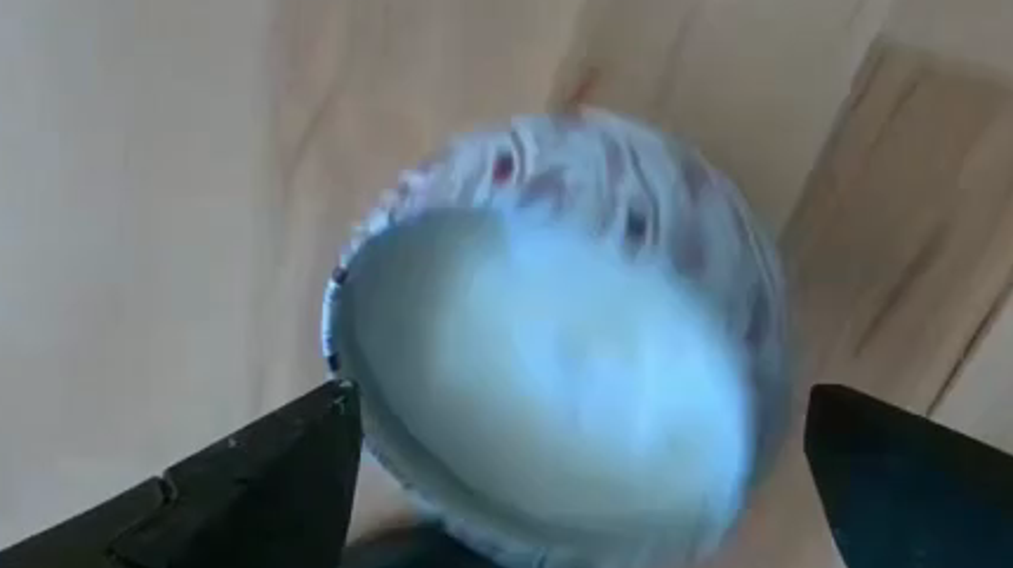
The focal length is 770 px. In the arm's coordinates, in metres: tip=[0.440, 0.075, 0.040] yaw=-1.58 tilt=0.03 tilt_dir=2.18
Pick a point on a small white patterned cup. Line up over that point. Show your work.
Small white patterned cup: at (559, 340)
Where the gripper would land: (586, 431)
Gap right in the picture ≈ -0.004 m
Gap up in the picture ≈ 0.015 m
Picture right, in the arm's axes = (cos(yaw), sin(yaw)) = (cos(-1.58), sin(-1.58)) = (-0.009, -1.000)
Picture up, in the arm's axes = (-sin(yaw), cos(yaw)) = (1.000, -0.009)
Move = gap right × picture right + gap up × picture up = -0.004 × (-0.009, -1.000) + 0.015 × (1.000, -0.009) = (0.015, 0.004) m
Goal = tip + move = (0.440, 0.075) + (0.015, 0.004) = (0.455, 0.079) m
Length of the move = √(0.015² + 0.004²) = 0.016 m
Lined up before the move (within 0.02 m)? 0.016 < 0.02, so yes
